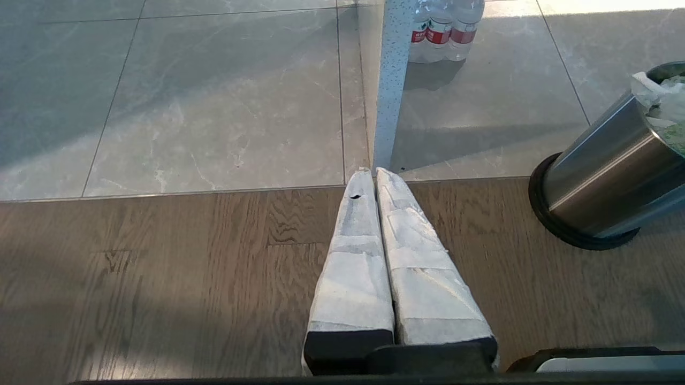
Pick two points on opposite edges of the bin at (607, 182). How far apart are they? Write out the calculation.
True size ≈ 18.5 cm
Edges: (574, 142), (642, 224)
Size in pixels = sqrt((642 - 574)^2 + (224 - 142)^2) = 107 px
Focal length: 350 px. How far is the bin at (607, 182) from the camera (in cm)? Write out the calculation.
Distance from the camera = focal length * true size / size in pixels = 350 * 18.5 / 107 = 60.5 cm
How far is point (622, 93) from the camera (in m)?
0.89
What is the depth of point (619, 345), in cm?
63.9
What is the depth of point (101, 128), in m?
0.89
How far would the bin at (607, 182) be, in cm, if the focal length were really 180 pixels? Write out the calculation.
Distance from the camera = focal length * true size / size in pixels = 180 * 18.5 / 107 = 31.1 cm
